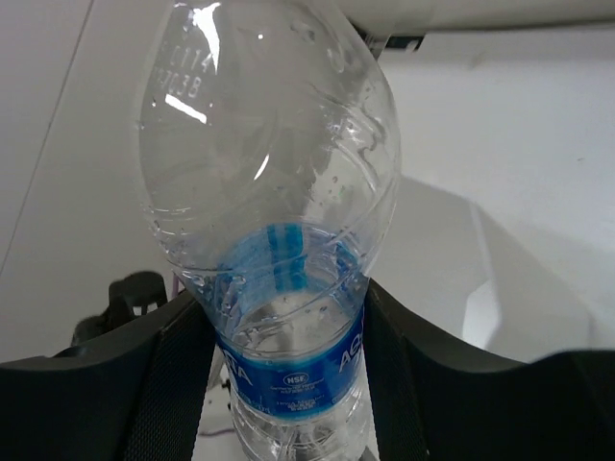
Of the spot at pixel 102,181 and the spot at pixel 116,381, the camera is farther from the spot at pixel 102,181.
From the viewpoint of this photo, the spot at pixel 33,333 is 72.1 centimetres away.
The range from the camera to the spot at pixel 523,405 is 3.8 centimetres.
